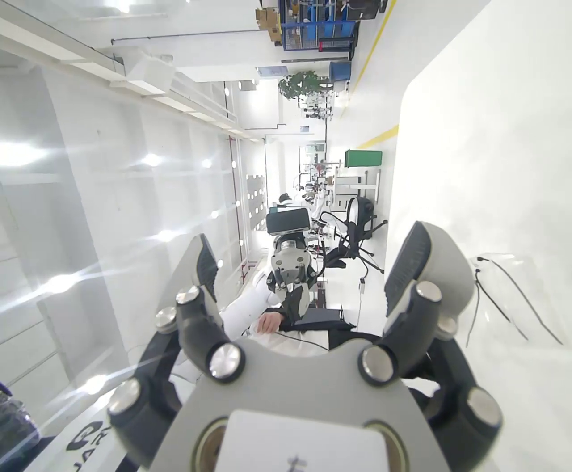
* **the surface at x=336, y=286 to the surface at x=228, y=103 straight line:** 6.8 m.
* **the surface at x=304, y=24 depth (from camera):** 3.8 m.
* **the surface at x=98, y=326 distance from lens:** 3.5 m.
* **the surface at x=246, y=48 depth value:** 4.4 m.
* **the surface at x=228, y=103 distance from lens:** 6.7 m.
